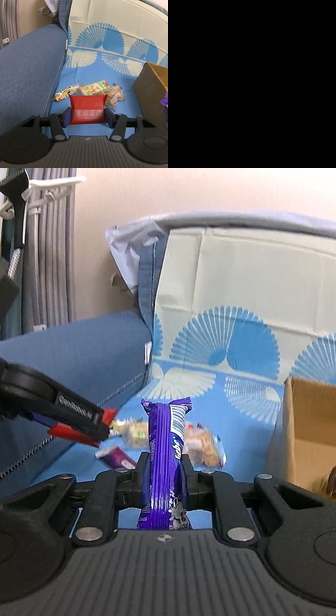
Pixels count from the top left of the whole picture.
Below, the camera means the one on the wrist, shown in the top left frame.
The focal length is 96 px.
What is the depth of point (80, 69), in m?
0.417
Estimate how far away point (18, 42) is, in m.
0.182
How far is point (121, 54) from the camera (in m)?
0.512
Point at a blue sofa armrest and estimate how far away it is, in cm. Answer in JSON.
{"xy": [20, 77], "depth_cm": 13.2}
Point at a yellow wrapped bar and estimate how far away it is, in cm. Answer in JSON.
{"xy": [65, 93], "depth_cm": 28.8}
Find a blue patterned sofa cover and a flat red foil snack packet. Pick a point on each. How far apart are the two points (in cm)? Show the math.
Blue patterned sofa cover: pixel (91, 72), depth ≈ 41.1 cm
Flat red foil snack packet: pixel (87, 110), depth ≈ 14.1 cm
Offset across the image ≈ 9.7 cm
Depth offset = 41.1 - 14.1 = 27.0 cm
Total distance = √(offset across the image² + depth offset²) = √(9.7² + 27.0²) = 28.7 cm
